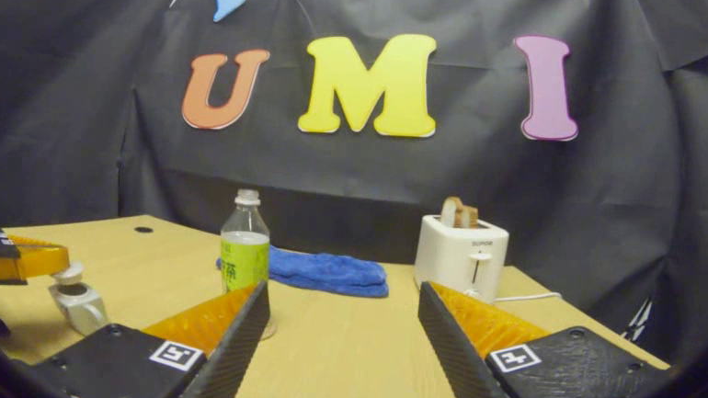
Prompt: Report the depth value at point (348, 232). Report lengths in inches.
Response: 29.2 in

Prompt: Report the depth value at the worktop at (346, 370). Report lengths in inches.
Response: 11.7 in

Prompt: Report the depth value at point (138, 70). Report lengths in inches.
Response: 36.7 in

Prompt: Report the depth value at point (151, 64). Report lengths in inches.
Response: 37.7 in

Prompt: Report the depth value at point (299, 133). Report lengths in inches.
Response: 30.3 in

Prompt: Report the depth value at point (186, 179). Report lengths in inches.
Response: 34.2 in

